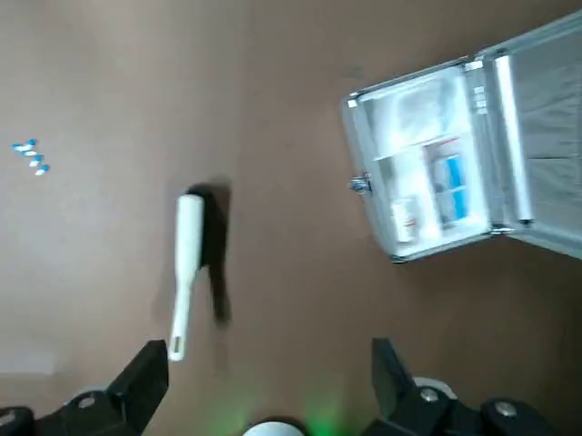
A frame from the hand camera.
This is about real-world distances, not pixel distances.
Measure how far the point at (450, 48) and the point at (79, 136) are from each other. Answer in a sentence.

The straight-line distance between the point at (450, 48) and the point at (79, 136) is 617 mm.

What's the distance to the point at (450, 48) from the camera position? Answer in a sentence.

The point at (450, 48) has a depth from the camera of 552 mm.

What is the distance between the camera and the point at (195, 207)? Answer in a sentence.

The camera is separated from the point at (195, 207) by 552 mm.

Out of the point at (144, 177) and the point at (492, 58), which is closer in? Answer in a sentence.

Comparing how far the point at (144, 177) and the point at (492, 58) are from the camera, the nearer is the point at (492, 58).

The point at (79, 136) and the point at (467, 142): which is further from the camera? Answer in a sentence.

Depth comparison of the point at (79, 136) and the point at (467, 142): the farther is the point at (79, 136).

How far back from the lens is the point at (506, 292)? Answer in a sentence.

In this image, the depth of the point at (506, 292) is roughly 653 mm.

